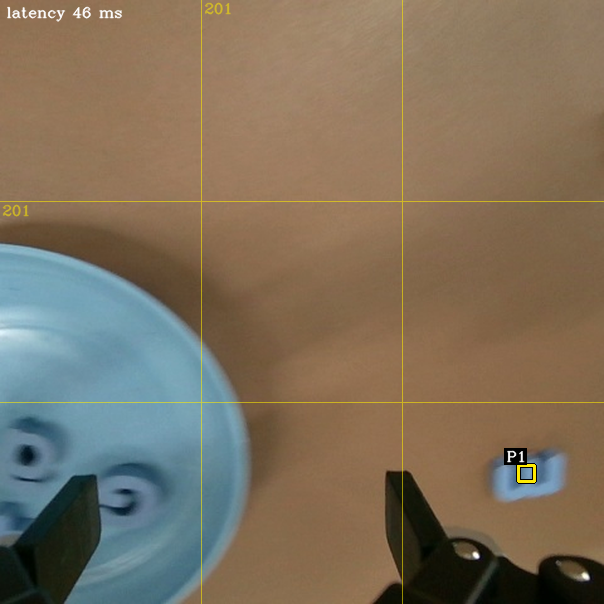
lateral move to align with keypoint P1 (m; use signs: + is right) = 0.147
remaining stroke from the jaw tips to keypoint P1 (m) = 0.090
